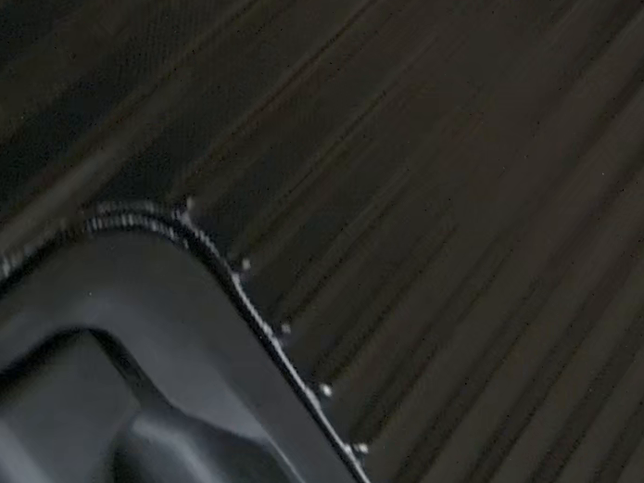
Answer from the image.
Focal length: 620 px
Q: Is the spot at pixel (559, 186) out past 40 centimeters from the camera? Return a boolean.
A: false
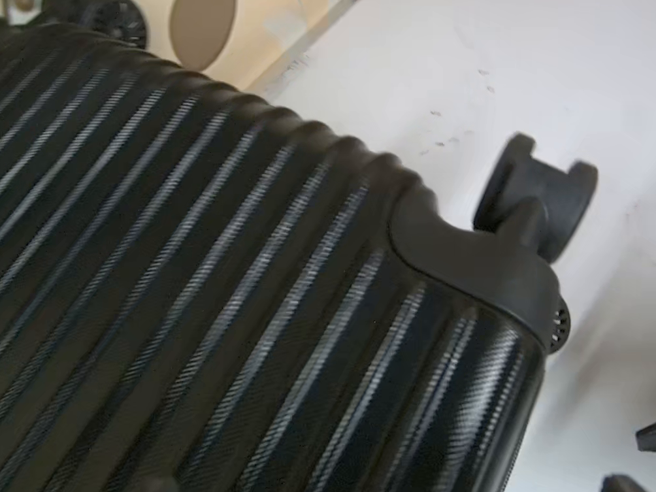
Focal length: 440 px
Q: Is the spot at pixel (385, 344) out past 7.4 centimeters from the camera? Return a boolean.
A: true
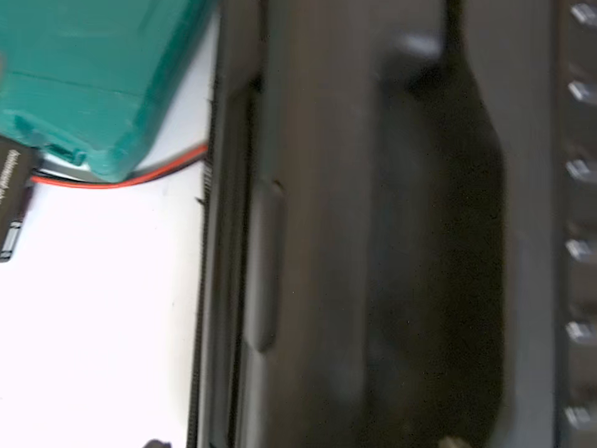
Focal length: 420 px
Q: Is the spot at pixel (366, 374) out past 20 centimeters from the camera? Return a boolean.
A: false
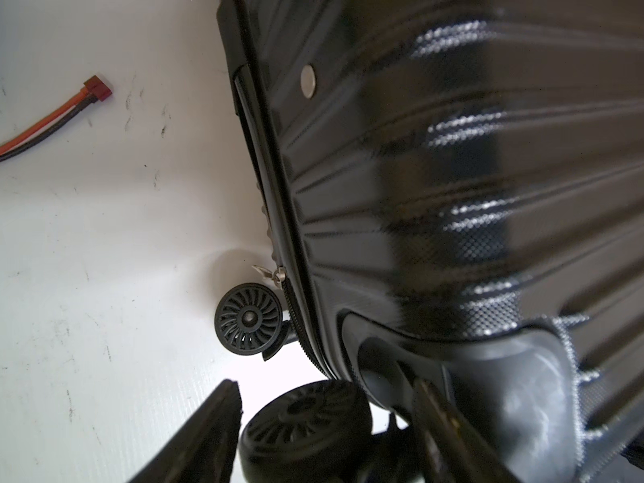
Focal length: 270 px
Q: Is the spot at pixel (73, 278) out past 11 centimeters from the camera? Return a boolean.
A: true
